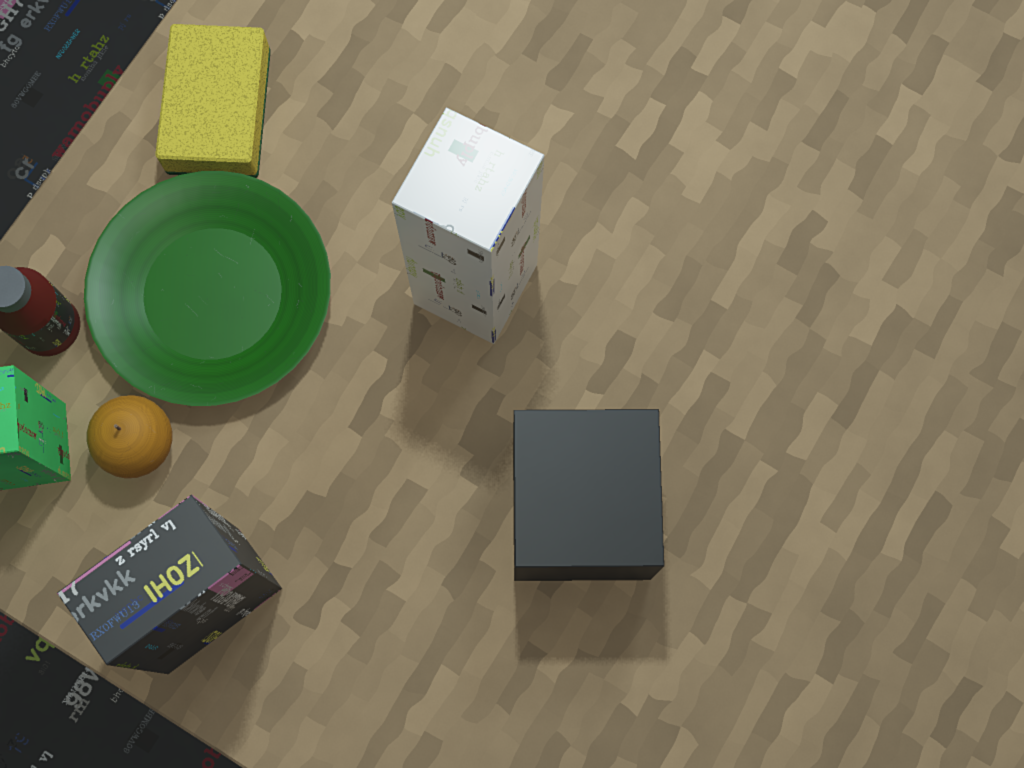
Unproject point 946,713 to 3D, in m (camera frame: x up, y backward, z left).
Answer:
(-0.235, -0.991, -0.310)

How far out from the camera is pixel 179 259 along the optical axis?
1066 millimetres

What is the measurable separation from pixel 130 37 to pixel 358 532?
1.354 metres

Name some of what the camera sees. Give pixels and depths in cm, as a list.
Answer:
- box [169, 590]: 85.0 cm

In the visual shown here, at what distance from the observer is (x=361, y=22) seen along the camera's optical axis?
3.669 feet

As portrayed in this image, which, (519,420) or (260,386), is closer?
(519,420)

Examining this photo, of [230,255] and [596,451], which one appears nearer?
[596,451]

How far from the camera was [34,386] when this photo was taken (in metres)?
0.971

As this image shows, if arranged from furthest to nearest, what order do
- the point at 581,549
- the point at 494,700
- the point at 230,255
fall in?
1. the point at 230,255
2. the point at 494,700
3. the point at 581,549

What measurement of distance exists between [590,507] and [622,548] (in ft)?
0.113

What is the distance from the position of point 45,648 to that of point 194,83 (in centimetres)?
109.6

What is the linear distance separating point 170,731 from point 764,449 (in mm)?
1140

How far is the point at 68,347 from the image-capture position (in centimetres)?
105.2

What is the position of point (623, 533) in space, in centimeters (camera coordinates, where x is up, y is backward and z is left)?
(-10.0, -92.8, -7.4)

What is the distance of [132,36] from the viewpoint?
211.9cm

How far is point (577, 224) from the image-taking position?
42.44 inches

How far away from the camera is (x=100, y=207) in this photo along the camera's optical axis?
3.543ft

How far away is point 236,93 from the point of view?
41.94 inches
